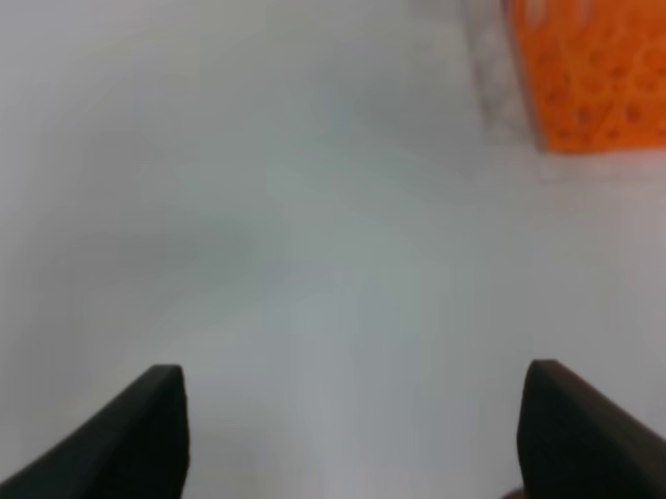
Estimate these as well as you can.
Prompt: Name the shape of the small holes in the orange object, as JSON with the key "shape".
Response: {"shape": "round"}

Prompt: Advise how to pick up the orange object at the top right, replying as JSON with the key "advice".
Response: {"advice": "Move closer until more of it is in view, then grip it gently by an edge and lift it slowly, keeping it level."}

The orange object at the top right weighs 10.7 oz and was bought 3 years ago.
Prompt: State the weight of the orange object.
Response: 10.7 oz

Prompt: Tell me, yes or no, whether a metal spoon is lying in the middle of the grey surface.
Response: No, there isn't one.

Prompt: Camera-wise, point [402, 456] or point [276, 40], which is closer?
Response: point [402, 456]

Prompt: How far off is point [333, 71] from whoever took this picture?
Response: 46.2 cm

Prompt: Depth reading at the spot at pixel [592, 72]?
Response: 41.7 cm

